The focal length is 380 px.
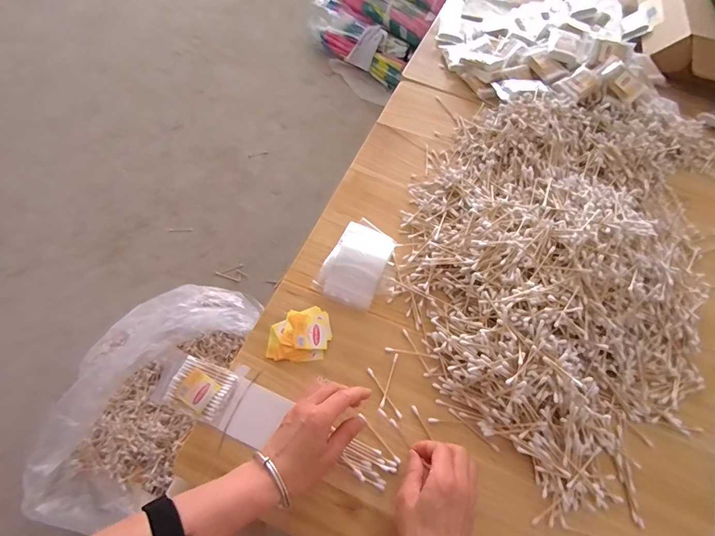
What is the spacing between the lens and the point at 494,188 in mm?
582

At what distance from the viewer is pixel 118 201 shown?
1112 mm

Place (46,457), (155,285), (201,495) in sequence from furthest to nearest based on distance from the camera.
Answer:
(155,285) → (46,457) → (201,495)

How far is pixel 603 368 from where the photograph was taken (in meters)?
0.458

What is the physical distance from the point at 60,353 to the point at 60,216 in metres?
0.368

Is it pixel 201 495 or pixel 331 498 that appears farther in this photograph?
pixel 331 498

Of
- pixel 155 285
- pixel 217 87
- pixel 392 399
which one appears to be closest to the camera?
pixel 392 399

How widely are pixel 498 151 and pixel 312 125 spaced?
3.067ft

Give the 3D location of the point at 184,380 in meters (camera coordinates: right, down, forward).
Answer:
(-0.205, 0.133, 0.449)

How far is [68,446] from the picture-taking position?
2.378 ft

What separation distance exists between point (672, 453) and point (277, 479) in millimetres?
438

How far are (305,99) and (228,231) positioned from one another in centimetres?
60.8

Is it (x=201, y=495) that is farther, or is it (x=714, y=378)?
(x=714, y=378)

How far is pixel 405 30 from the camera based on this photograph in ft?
4.624

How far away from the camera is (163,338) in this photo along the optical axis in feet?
2.551

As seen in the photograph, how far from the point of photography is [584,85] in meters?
0.654

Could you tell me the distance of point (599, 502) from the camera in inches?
15.83

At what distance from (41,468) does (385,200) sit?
79.4 centimetres

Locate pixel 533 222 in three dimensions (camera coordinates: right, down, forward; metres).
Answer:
(0.239, -0.061, 0.518)

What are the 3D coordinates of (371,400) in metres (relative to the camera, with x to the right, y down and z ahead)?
(0.016, 0.158, 0.452)

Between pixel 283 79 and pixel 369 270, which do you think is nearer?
pixel 369 270

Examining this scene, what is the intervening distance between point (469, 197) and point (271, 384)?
0.388 m

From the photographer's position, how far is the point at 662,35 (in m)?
0.779
